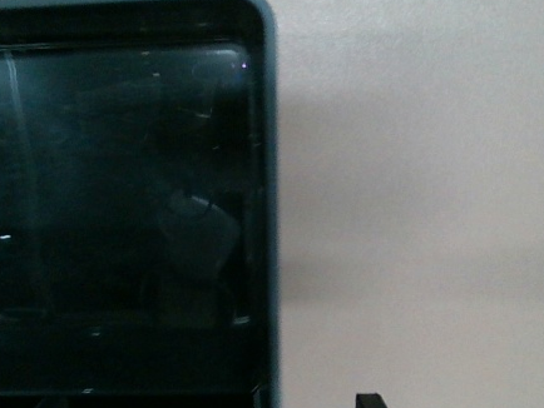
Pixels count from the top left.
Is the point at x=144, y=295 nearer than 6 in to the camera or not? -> no
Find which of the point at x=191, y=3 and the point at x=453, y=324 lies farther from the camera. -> the point at x=453, y=324
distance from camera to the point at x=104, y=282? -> 11.1 in
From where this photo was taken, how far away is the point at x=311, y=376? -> 12.0 in
